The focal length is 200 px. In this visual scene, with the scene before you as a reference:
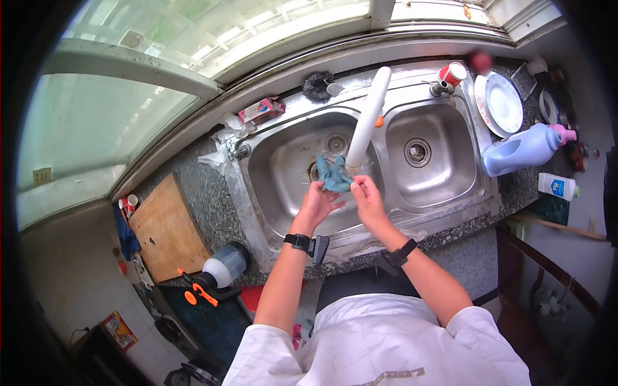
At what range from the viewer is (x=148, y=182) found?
652 millimetres

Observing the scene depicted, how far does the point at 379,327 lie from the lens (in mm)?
315

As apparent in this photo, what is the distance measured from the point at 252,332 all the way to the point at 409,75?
72.3 cm

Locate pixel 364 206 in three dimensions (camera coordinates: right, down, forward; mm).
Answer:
(95, 18, 405)

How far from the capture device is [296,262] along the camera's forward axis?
416 millimetres

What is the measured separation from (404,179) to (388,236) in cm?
35.5

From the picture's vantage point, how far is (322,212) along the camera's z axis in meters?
0.507

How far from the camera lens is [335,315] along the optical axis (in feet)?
1.509

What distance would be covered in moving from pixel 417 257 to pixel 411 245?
0.102 ft

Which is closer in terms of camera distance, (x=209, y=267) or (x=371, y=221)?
(x=371, y=221)

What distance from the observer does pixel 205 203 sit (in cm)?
63.7

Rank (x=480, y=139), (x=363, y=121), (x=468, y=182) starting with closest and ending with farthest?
(x=363, y=121)
(x=480, y=139)
(x=468, y=182)

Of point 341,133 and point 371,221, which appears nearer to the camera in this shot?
point 371,221

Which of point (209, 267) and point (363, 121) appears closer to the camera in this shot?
point (363, 121)

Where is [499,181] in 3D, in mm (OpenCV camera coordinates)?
(609, -55, 458)

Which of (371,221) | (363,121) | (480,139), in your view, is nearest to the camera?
(363,121)

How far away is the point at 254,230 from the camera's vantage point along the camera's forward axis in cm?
62.9

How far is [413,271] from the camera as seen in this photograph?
1.198ft

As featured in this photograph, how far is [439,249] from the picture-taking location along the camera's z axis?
4.061 feet

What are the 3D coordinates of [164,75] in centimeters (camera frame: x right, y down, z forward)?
(-30.3, -23.8, 24.0)

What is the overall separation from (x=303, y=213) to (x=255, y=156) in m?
0.288

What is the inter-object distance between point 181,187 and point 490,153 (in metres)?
1.055

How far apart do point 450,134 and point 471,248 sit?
3.891 feet
